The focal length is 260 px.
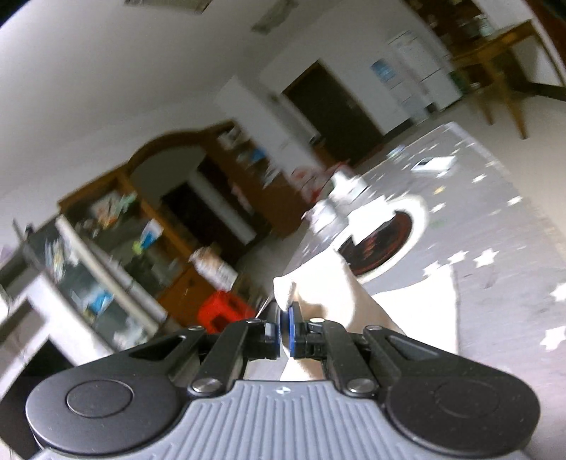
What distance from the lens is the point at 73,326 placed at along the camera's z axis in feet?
4.830

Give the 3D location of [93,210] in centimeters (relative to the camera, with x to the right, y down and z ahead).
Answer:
(-186.8, -33.7, 209.6)

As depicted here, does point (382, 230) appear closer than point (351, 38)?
Yes

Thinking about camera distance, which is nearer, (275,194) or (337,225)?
(337,225)

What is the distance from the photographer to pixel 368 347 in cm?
7.7

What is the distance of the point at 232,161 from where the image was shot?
386.3 cm

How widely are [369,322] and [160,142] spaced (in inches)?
140.72

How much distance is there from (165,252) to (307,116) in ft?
11.930

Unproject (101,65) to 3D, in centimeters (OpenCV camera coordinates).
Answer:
(-176.3, -174.2, 163.7)

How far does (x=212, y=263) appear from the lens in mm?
2405

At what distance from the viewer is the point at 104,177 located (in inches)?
86.63

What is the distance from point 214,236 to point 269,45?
3.736 metres

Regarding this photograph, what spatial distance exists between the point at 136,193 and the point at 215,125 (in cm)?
203.0

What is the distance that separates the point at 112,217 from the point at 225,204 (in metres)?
2.776

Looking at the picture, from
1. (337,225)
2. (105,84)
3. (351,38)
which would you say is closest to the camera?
(337,225)

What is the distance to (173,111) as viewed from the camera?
10.848 ft

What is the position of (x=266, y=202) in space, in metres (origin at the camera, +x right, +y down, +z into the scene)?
(-0.256, -0.666, 4.085)

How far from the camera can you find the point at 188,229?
468.2 centimetres

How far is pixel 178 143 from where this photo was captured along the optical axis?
10.795 ft

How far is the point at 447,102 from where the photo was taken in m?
3.161

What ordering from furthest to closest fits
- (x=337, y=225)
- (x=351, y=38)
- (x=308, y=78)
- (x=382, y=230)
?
(x=308, y=78) → (x=351, y=38) → (x=337, y=225) → (x=382, y=230)

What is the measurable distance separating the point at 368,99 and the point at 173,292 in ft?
14.316

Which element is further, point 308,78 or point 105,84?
point 308,78
